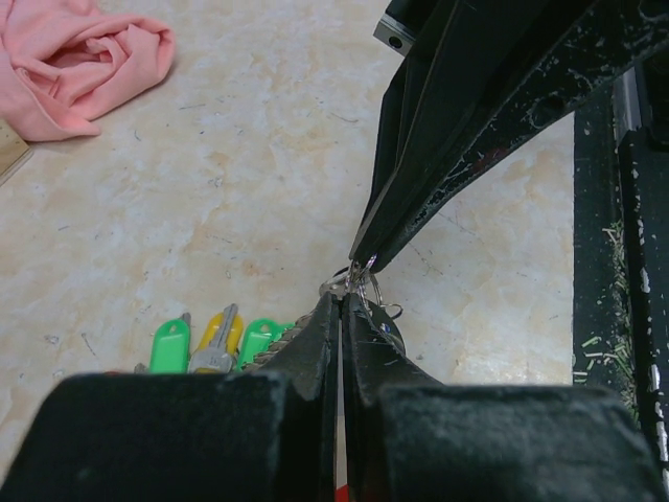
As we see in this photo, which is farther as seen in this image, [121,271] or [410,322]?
[121,271]

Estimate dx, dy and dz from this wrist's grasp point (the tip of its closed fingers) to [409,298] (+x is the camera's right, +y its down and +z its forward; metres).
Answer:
(0.043, 0.011, 0.111)

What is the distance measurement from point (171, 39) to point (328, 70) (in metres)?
0.16

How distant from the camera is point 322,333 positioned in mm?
105

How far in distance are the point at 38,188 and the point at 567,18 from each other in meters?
0.38

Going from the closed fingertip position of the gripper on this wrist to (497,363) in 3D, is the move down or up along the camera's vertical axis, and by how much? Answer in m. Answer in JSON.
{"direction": "down", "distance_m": 0.046}

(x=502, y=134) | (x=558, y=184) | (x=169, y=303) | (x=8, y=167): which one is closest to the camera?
(x=502, y=134)

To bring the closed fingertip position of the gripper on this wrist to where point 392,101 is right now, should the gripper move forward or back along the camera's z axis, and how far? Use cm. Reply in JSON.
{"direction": "forward", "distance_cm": 2.2}

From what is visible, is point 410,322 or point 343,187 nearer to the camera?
point 410,322

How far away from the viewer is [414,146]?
0.420 feet

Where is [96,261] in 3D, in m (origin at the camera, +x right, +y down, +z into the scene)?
(-0.172, 0.007, 0.286)

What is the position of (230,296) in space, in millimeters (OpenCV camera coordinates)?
(-72, 29, 267)

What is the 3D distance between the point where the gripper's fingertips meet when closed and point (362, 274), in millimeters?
14

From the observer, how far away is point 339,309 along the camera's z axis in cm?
13.1

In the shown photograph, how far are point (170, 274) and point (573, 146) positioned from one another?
323 mm

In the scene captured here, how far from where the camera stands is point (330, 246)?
0.934 feet

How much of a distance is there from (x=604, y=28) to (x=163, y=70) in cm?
38.9

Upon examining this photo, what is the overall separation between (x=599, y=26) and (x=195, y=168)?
11.60 inches

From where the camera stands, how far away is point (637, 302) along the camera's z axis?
25.9 centimetres

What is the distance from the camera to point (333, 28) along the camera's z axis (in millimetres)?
433

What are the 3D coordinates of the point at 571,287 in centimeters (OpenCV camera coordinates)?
(14.8, 2.3, 25.9)

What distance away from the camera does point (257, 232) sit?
0.963 feet

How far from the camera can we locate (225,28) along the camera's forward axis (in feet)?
1.46

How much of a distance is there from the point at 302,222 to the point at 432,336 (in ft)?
0.40

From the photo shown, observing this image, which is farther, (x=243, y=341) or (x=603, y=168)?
(x=603, y=168)

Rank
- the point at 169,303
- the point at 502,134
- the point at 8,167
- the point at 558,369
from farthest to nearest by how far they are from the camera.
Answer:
the point at 8,167
the point at 169,303
the point at 558,369
the point at 502,134

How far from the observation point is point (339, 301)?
13.8 centimetres
